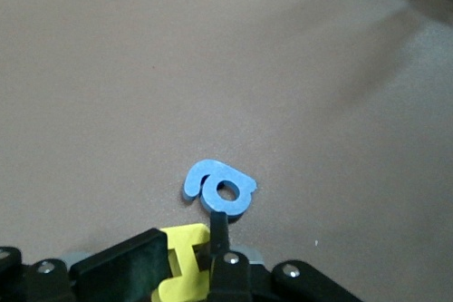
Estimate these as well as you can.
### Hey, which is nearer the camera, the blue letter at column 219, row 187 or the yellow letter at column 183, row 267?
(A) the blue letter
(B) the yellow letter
B

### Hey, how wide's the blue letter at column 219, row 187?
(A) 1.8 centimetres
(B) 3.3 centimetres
B

